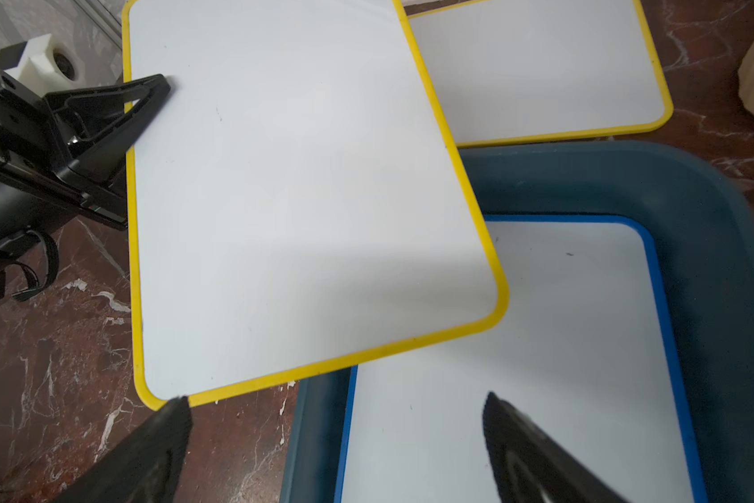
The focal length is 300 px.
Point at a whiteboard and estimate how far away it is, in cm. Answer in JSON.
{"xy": [313, 255], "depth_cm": 16.6}
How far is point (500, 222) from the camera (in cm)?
25.5
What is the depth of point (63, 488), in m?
0.32
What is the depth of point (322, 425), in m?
0.21
